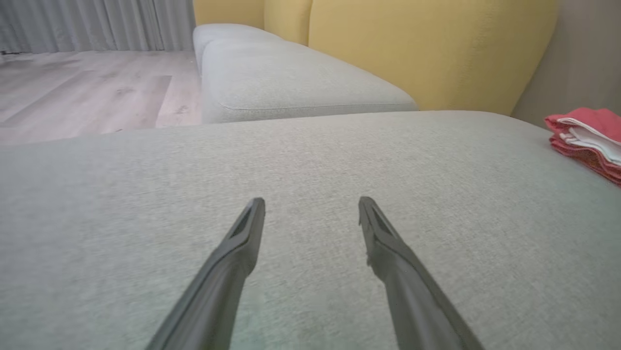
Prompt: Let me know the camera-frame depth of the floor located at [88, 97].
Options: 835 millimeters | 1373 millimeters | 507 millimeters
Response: 1373 millimeters

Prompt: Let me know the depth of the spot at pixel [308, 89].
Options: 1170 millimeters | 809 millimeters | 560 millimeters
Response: 560 millimeters

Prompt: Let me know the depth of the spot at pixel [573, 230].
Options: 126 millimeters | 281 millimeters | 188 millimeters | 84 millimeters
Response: 188 millimeters

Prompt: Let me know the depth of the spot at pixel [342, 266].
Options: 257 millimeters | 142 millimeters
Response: 142 millimeters

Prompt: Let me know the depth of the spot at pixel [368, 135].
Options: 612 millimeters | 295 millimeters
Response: 295 millimeters

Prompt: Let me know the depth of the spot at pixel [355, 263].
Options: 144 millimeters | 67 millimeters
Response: 144 millimeters

